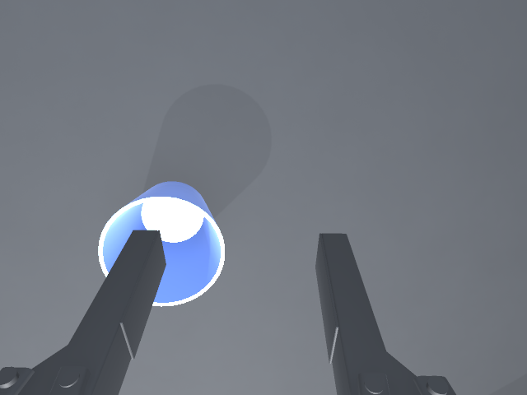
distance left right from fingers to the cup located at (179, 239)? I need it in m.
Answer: 0.072 left
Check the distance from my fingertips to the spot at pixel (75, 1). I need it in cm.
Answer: 24.9
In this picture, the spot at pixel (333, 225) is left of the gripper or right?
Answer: right
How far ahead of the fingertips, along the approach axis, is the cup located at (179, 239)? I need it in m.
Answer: 0.154
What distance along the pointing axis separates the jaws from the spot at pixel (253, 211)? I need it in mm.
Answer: 175
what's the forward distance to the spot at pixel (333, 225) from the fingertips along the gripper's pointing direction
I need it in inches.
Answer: 7.2
